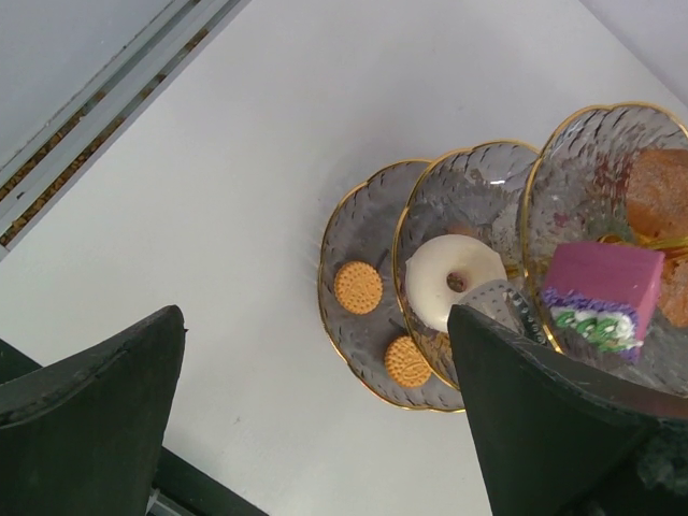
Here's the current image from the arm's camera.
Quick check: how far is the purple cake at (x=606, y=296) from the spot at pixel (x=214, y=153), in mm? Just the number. 336
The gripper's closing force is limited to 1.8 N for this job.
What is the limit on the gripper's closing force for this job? 1.8 N
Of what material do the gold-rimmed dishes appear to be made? They appear to be made of clear glass or transparent plastic.
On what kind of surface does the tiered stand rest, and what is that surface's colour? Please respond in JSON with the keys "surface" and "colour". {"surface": "smooth flat surface", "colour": "white"}
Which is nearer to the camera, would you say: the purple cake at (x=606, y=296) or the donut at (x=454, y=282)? purple cake
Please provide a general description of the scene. The photo looks down on a smooth white surface, with two dark gripper fingers reaching in from the lower edge. Towards the right are overlapping transparent dishes with gold rims, holding round biscuits, a pale ring-shaped item and a purple block with decorated trim, among other items.
